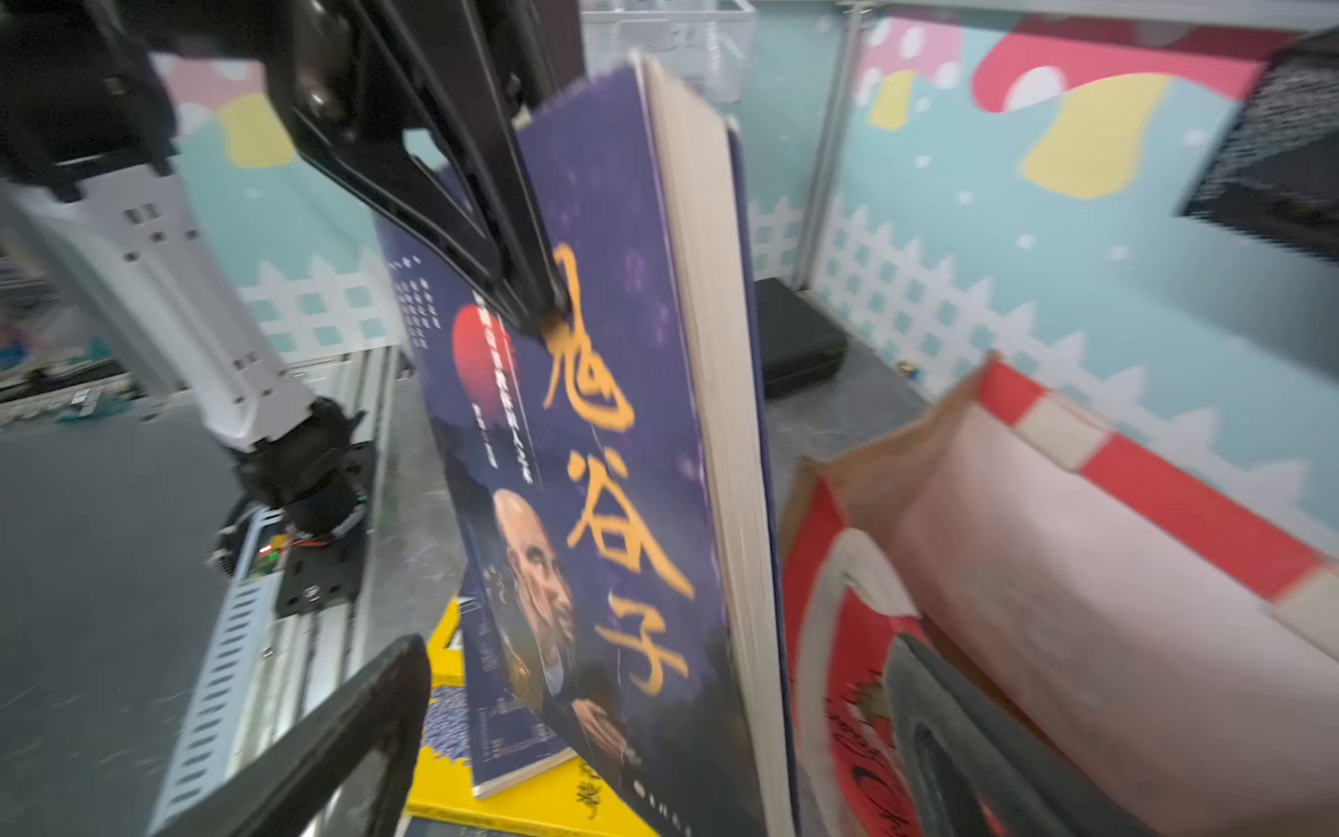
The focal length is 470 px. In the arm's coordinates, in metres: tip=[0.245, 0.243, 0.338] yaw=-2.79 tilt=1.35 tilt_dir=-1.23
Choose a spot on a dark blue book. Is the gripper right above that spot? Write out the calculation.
Dark blue book: at (518, 748)
Spot straight below the gripper: (653, 794)
Error right in the picture ≈ -0.088 m
Error up in the picture ≈ 0.066 m
Picture right, in the arm's axes = (cos(yaw), sin(yaw)) = (cos(-2.79), sin(-2.79)) = (-0.939, -0.344)
Picture up, in the arm's axes = (-sin(yaw), cos(yaw)) = (0.344, -0.939)
Move = error right × picture right + error up × picture up = -0.088 × (-0.939, -0.344) + 0.066 × (0.344, -0.939) = (0.105, -0.032) m
Target = tip + move = (0.245, 0.243) + (0.105, -0.032) = (0.350, 0.211) m
Distance to move = √(0.105² + (-0.032)²) = 0.110 m
Lined up (within 0.02 m)? 0.110 ≥ 0.02, so no
